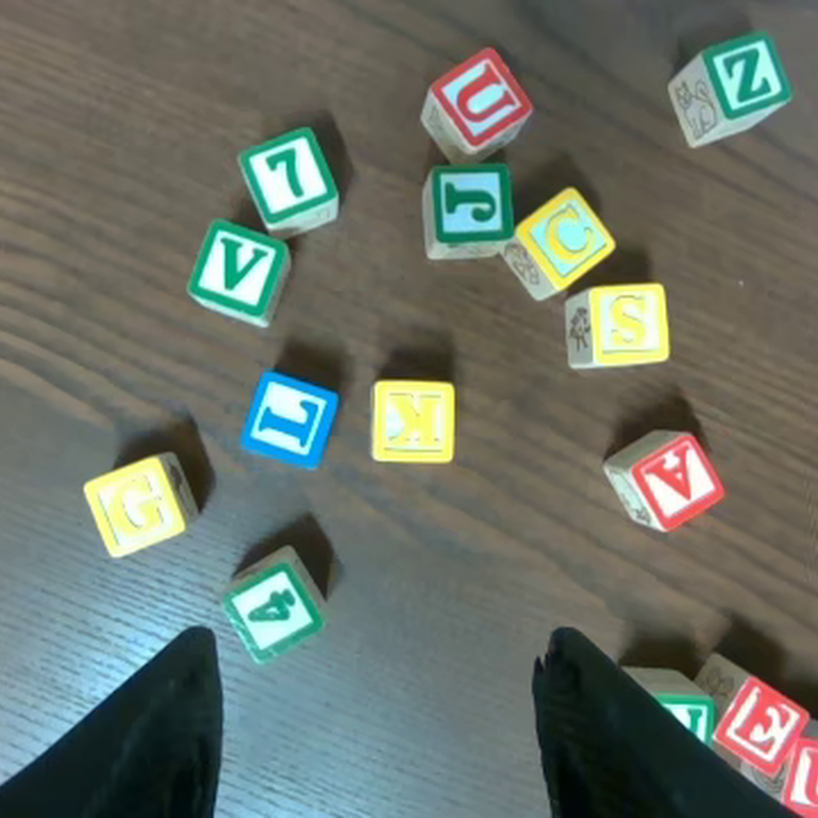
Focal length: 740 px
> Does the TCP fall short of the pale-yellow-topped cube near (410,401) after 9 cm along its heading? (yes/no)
yes
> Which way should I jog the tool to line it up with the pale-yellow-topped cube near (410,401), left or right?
right
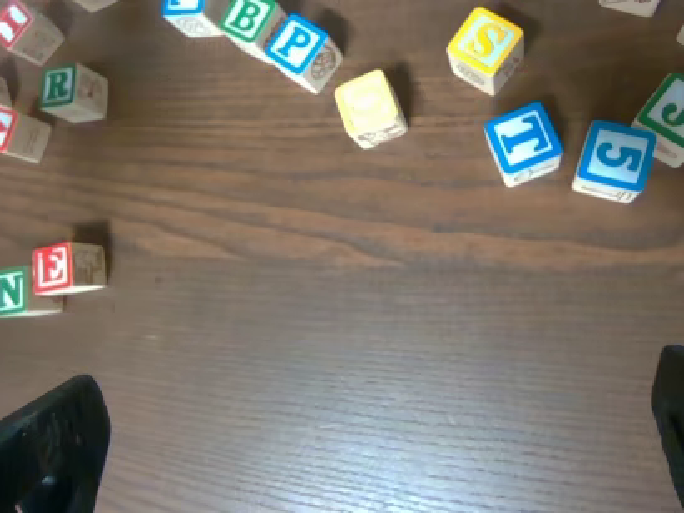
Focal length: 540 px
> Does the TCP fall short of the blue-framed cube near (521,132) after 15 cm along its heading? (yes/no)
yes
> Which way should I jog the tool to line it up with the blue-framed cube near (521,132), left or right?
right
